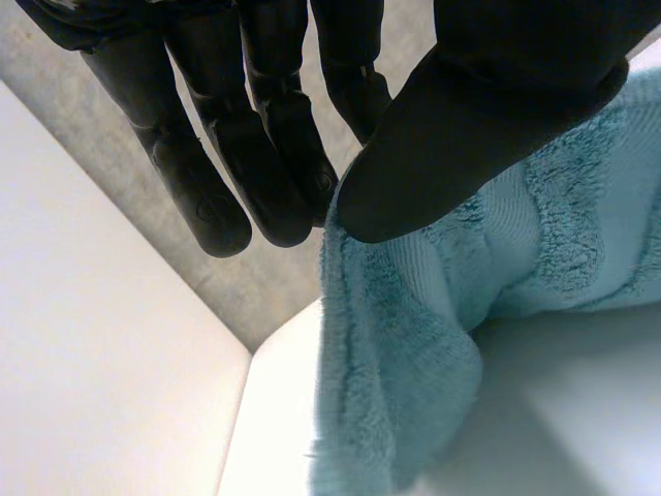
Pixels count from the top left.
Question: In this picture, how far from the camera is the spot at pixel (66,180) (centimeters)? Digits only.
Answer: 53

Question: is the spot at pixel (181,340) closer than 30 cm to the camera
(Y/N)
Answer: N

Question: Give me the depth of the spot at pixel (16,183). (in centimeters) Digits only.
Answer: 44

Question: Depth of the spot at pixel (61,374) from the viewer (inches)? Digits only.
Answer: 13

